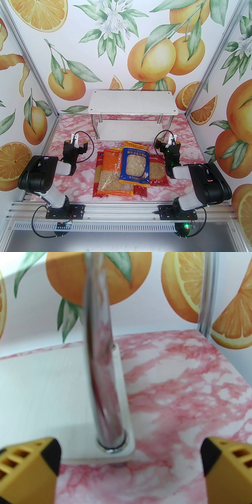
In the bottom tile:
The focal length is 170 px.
Does the end effector need a leftward or rightward shift to align with the chrome leg at (104, 390)?
left

Which vertical adjustment, up or down in the camera picture, aims the jaws straight at the chrome leg at (104, 390)?
up

